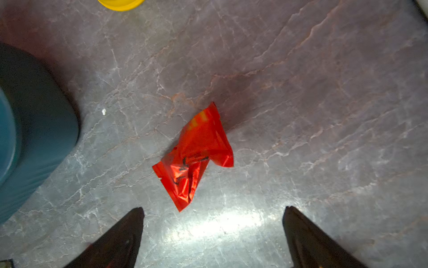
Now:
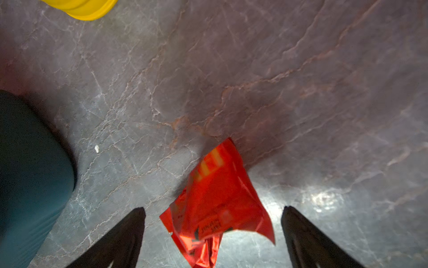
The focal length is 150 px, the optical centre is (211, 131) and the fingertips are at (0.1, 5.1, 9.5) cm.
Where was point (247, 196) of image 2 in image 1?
[220, 142]
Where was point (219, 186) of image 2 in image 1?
[203, 134]
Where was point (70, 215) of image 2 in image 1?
[65, 170]
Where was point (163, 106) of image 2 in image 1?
[166, 83]
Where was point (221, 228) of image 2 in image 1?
[201, 157]
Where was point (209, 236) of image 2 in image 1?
[192, 163]
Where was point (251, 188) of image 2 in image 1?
[223, 138]
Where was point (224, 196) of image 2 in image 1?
[205, 141]
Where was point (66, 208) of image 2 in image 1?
[62, 163]
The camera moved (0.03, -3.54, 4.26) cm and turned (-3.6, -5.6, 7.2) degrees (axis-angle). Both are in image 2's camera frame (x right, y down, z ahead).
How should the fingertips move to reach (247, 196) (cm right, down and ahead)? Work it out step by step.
Match in image 1: (220, 142)
Lens distortion: small
Without the rotation = (220, 142) rotated by (3.6, 5.6, -7.2) degrees = (236, 130)
Disparity in y = 130 - 196 = -66 px
Pixels from centre = 130 - 131 = -1 px
Depth = (focal length * move down - pixels from centre * move ahead) / disparity = (150 * (-3.54) - (-1) * 4.26) / (-66) = (-531 - (-4.26)) / (-66) = -526.74 / (-66) = 8.0 cm
Right of the camera: about 1.9 cm
Down from the camera: about 3.2 cm
Offset = (right, down, depth) - fingertips = (1.9, 3.2, 8.0) - (0.1, 5.1, 9.5) = (1.8, -1.9, -1.5) cm
Between the fingers? no
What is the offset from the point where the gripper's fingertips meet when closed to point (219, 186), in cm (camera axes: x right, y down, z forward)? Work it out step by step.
Match in image 1: (203, 134)
Lens distortion: small
Without the rotation = (203, 134) rotated by (3.6, 5.6, -7.2) degrees = (217, 125)
Disparity in y = 125 - 186 = -61 px
Pixels from centre = 125 - 131 = -6 px
Depth = (focal length * move down - pixels from centre * move ahead) / disparity = (150 * (-3.54) - (-6) * 4.26) / (-61) = (-531 - (-25.56)) / (-61) = -505.44 / (-61) = 8.3 cm
Right of the camera: about 0.5 cm
Down from the camera: about 2.8 cm
Offset = (right, down, depth) - fingertips = (0.5, 2.8, 8.3) - (0.1, 5.1, 9.5) = (0.4, -2.3, -1.2) cm
Between the fingers? no
